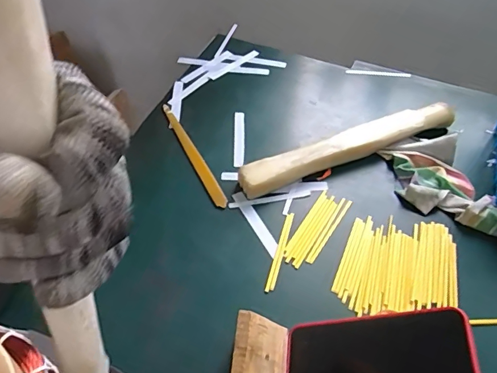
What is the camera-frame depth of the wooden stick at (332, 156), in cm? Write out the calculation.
Opposite edges: (239, 186), (449, 106)
True span across the view ≈ 31.9 cm
Span in pixels = √((449 − 239)² + (186 − 106)²) = 225 px
Focal length ≈ 440 px
Distance = focal length × true span / span in pixels = 440 × 31.9 / 225 = 62.4 cm
